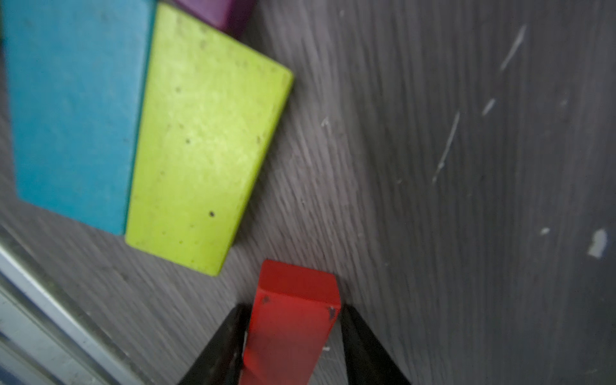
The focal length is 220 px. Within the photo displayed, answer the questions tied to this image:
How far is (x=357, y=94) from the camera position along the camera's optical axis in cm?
6.1

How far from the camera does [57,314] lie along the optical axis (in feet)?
0.316

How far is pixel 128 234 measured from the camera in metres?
0.065

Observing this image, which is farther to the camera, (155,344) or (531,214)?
(155,344)

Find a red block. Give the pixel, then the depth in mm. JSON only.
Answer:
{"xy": [289, 329], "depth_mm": 79}

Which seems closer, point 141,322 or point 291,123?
point 291,123

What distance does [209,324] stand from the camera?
9.7cm

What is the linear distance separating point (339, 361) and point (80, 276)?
120 millimetres

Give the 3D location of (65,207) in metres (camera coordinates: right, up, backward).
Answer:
(-0.067, -0.003, -0.062)

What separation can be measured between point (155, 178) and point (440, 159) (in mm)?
84

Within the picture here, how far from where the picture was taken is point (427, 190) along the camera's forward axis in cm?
7.1

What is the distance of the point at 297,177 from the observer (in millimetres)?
71

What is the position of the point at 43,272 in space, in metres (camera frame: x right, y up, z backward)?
(-0.106, -0.030, -0.090)

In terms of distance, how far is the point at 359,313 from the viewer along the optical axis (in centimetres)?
9.2

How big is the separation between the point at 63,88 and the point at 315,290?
0.087m

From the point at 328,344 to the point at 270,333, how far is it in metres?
0.036

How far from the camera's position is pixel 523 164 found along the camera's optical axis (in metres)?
0.066

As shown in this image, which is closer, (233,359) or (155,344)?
(233,359)

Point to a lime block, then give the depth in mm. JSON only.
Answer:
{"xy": [202, 140], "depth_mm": 54}

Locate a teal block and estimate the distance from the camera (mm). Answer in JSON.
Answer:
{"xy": [72, 113], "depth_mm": 53}
